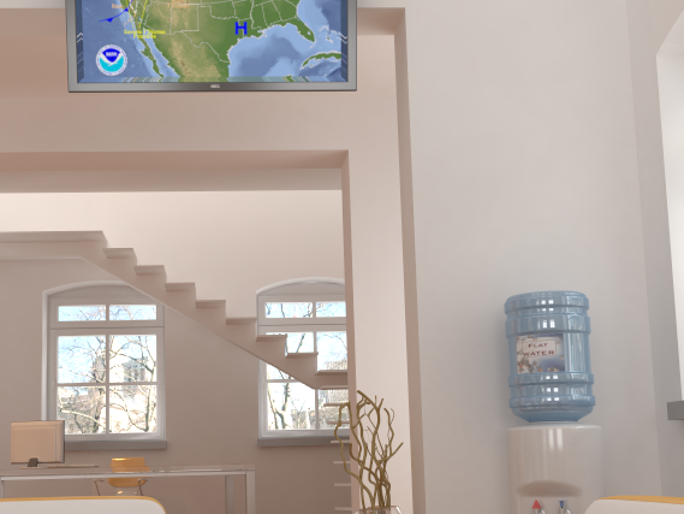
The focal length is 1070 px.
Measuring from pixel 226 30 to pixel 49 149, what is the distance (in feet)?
9.44

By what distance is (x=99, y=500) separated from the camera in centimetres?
375

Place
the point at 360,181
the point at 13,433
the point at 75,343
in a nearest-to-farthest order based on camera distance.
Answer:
the point at 360,181 → the point at 13,433 → the point at 75,343

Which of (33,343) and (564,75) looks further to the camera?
(33,343)

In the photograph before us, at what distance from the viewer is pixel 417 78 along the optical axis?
5.33 m

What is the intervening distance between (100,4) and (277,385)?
8.84 meters

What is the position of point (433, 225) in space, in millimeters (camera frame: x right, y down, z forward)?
(438, -149, 5202)

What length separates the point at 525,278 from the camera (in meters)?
5.20

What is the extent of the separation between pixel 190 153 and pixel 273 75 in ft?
8.74

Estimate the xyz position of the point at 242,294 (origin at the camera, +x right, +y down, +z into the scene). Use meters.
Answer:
(-1.08, 0.40, 11.48)

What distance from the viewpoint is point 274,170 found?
32.0 feet

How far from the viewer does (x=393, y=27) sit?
563 cm

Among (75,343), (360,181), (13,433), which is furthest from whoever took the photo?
(75,343)

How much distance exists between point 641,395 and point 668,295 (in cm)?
51

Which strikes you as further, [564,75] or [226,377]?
[226,377]

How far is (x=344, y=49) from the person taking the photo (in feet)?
17.1

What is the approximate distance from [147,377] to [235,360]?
2364mm

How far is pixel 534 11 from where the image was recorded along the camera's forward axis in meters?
5.47

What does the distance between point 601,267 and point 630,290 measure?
0.58ft

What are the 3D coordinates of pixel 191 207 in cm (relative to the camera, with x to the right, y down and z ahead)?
(-164, -54, 1161)

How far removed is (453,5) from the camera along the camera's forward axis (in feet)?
17.8

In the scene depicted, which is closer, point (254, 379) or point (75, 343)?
point (254, 379)

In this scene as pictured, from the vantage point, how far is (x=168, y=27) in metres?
5.10
